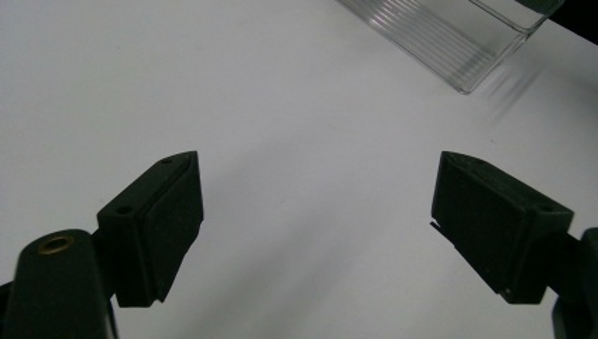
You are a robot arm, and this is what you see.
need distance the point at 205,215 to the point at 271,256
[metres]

0.049

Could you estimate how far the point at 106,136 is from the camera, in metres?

0.209

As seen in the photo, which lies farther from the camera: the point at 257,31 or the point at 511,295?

point at 257,31

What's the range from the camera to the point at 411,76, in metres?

0.300

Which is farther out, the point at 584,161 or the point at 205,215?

point at 584,161

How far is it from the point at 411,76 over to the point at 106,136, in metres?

0.268

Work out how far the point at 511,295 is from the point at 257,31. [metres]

0.288

